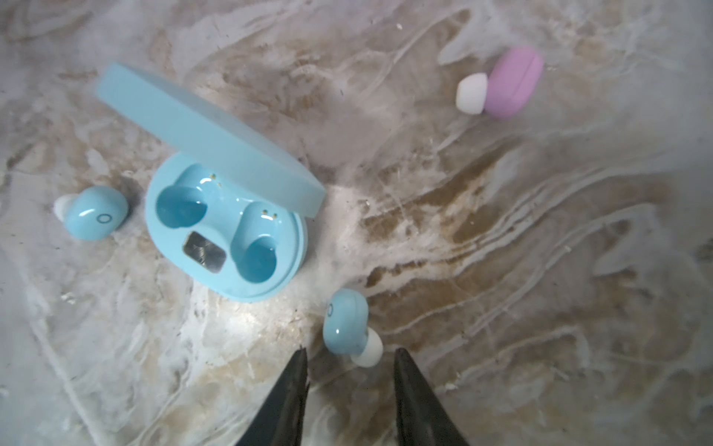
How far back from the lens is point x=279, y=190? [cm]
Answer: Around 5.4 cm.
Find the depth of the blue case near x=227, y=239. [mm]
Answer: Around 84 mm.
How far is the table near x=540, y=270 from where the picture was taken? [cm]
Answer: Around 9.4 cm.
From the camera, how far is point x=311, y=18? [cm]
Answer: Around 10.0 cm.
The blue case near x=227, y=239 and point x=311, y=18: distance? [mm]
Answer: Around 87 mm.
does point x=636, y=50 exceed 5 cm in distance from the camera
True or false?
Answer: True.
